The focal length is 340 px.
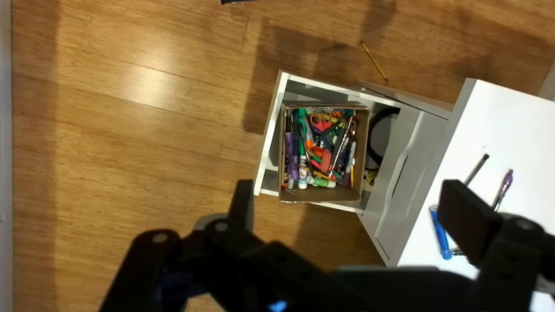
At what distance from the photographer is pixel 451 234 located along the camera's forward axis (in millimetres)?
147

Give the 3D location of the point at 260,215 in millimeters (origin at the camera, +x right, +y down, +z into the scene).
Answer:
(-72, 255, 1478)

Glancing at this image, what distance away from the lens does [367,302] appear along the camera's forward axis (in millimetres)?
74

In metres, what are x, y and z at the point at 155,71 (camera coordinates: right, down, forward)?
(-0.451, -0.311, 1.277)

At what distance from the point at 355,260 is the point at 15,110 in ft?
4.95

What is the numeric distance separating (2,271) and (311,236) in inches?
51.25

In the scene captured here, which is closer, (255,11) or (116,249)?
(255,11)

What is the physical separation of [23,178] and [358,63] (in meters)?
1.39

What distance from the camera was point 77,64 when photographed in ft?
4.13

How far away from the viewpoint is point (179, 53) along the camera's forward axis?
4.131 feet

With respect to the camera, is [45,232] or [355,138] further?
[45,232]

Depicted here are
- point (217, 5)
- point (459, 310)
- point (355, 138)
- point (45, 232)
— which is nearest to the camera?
point (459, 310)

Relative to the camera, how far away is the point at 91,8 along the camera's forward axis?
1205mm

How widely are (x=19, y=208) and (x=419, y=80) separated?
1686 millimetres

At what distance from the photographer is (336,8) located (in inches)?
48.61

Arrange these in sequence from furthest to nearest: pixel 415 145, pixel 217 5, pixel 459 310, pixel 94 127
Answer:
pixel 94 127
pixel 217 5
pixel 415 145
pixel 459 310

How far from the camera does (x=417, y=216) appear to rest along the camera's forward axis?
2.145 ft

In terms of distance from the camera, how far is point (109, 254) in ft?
4.91

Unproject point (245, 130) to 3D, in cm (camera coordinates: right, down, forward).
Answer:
(-12.5, -9.9, 135.5)

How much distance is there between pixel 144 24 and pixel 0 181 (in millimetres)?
807

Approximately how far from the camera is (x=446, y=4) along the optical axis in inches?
49.23

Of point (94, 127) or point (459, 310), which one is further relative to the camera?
point (94, 127)

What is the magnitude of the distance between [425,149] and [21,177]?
1.49 m
